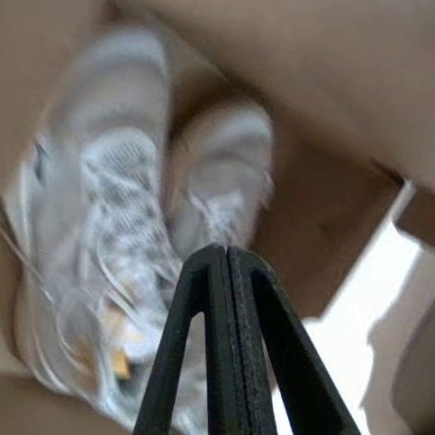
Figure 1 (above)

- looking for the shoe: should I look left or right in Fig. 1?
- left
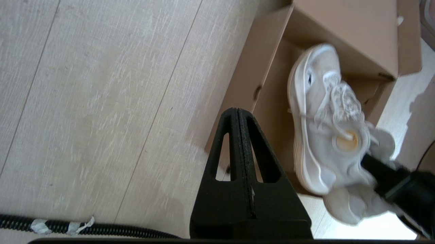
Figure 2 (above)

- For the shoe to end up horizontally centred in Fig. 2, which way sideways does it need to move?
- left
